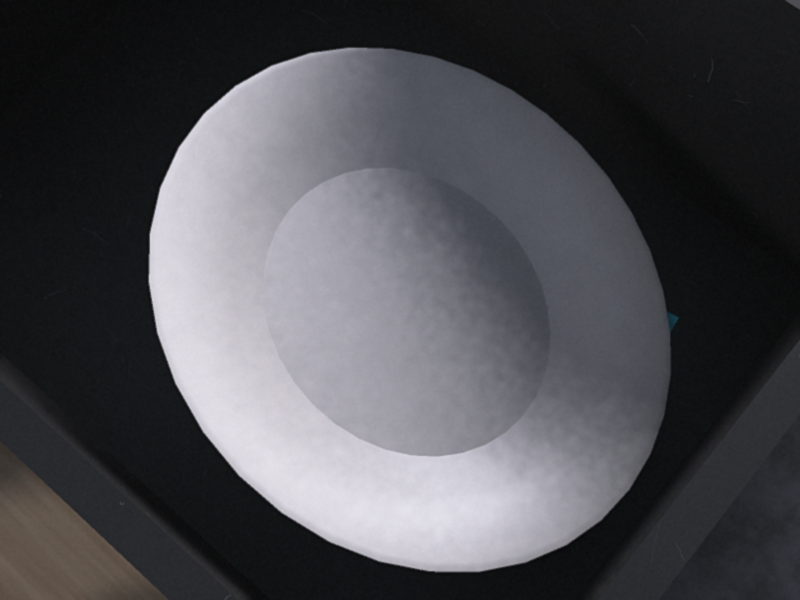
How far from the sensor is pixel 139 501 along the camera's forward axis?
377 millimetres

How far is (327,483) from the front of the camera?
1.283 ft

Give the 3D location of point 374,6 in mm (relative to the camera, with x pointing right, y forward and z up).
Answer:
(-13, 597, 155)

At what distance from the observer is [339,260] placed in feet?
1.443

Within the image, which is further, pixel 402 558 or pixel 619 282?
pixel 619 282

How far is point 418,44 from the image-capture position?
1.929 feet

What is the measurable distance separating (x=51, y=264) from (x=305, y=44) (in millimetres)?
172

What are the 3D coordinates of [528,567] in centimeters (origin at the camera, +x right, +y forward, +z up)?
(5.7, 49.8, -11.8)

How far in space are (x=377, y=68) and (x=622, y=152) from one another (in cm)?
15.7

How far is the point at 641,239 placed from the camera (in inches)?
18.86

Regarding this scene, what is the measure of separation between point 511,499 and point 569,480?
2.6cm

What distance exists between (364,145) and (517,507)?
158mm

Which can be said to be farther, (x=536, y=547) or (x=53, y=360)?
(x=53, y=360)

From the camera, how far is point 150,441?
0.523m

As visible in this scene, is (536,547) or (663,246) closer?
(536,547)

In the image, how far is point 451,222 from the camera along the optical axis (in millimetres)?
467

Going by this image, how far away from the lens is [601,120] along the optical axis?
1.815ft

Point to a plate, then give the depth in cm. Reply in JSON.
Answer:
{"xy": [409, 309], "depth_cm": 44.3}
